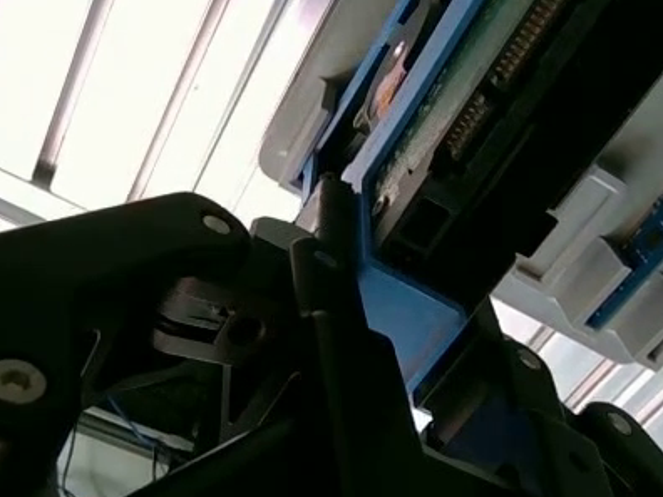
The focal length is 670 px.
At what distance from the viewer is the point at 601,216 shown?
274 mm

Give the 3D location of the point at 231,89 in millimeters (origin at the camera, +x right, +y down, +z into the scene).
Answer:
(-40, -63, 272)

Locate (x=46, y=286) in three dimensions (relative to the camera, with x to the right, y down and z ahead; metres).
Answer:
(-0.036, 0.005, 0.083)

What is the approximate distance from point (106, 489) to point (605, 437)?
1386 millimetres

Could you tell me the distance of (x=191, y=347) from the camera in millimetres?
108

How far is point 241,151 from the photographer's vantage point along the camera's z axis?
28.4cm

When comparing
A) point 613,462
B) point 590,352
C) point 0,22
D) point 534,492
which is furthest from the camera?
point 590,352

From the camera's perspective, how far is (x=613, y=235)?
288 mm

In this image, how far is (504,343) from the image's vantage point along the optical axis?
0.128 meters

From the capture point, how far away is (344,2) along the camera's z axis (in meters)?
0.252

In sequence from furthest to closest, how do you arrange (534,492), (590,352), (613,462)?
(590,352) > (613,462) > (534,492)

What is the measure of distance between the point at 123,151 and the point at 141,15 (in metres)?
0.056

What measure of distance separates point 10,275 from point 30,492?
2.8 centimetres

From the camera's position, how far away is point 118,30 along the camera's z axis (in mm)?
263

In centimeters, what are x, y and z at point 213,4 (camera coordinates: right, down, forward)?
(-4.5, -9.2, 25.8)

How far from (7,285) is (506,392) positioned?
8.0 cm

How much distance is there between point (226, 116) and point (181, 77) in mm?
23

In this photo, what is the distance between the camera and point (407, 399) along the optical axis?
0.089m

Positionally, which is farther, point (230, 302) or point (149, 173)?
point (149, 173)

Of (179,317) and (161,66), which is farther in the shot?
(161,66)

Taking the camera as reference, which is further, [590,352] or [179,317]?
[590,352]

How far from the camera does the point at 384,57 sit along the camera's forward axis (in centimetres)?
21.9

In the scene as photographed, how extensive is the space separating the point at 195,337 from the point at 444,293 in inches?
1.79
